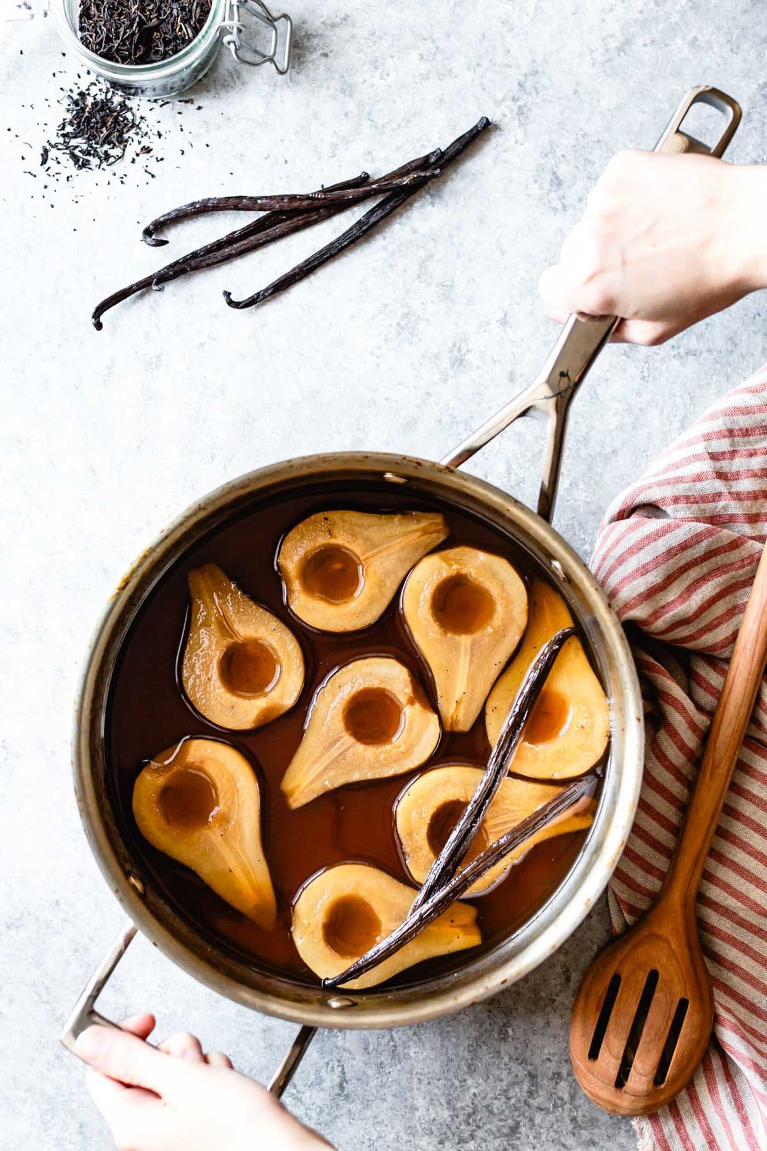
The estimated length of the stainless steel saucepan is 49.6cm.
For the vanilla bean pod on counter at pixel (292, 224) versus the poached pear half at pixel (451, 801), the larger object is the vanilla bean pod on counter.
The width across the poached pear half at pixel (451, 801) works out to 5.7cm.
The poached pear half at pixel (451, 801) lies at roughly 66.1cm from the camera.
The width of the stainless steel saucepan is 24.1cm.
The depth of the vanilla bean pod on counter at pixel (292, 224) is 76.6cm.
